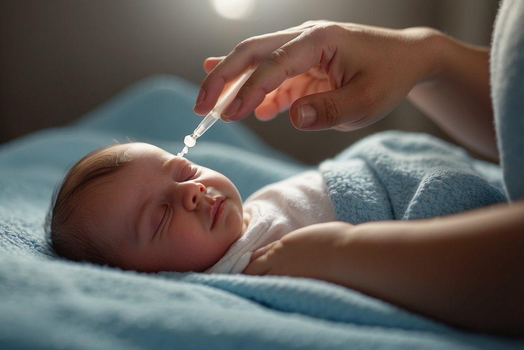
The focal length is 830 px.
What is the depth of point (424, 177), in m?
0.538
